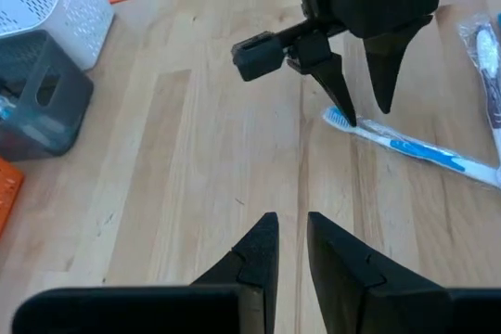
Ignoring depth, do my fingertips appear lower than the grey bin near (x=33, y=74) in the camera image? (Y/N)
Y
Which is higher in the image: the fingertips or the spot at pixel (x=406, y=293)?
the fingertips
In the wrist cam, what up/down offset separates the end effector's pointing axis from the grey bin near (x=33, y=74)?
up 1.7 inches
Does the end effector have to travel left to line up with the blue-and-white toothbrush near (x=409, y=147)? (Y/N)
N
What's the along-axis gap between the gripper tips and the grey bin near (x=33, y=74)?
9.7 inches
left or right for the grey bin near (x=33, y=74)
left
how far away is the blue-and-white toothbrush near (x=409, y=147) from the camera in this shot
10.2 inches
